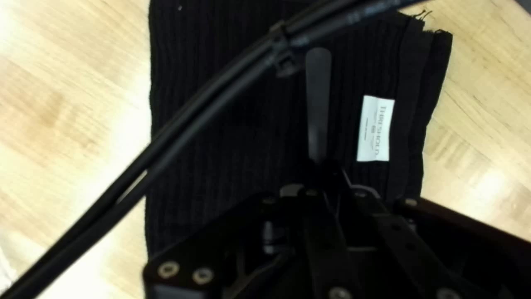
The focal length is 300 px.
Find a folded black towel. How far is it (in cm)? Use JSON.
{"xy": [232, 174], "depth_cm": 18.5}
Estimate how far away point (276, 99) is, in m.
0.179
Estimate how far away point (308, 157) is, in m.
0.177
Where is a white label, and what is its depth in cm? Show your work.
Pixel: (376, 128)
Opposite edges: (372, 161), (378, 97)
Span in pixels = √((378 - 372)² + (161 - 97)²) = 64 px
True span ≈ 3.9 cm
Distance from the camera = focal length · true span / span in pixels = 300 · 3.9 / 64 = 18.3 cm
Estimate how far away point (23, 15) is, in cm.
19.4
